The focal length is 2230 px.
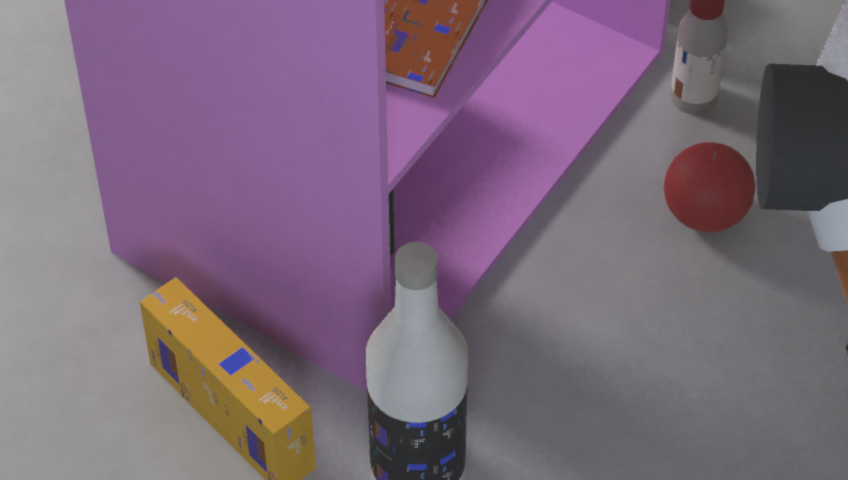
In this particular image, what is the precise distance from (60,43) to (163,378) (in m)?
0.402

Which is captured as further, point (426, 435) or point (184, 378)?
point (184, 378)

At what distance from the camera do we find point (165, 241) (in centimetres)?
187.3

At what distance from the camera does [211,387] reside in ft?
5.831

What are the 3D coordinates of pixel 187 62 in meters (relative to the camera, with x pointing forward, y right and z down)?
(1.657, -0.176, -0.132)

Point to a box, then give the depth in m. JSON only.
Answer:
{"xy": [228, 384], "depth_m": 1.749}

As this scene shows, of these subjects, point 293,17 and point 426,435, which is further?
point 426,435

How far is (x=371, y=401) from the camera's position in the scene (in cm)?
167.3

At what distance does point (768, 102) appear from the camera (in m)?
1.584

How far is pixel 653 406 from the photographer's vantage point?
1.845m

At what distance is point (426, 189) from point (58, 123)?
0.348m

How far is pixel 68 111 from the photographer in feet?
6.712

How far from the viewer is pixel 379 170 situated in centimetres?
161.0

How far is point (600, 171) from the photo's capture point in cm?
200.0

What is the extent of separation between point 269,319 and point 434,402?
0.268 m

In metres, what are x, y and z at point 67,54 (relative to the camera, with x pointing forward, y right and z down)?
(2.089, -0.335, -0.174)

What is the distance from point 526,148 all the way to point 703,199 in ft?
0.603
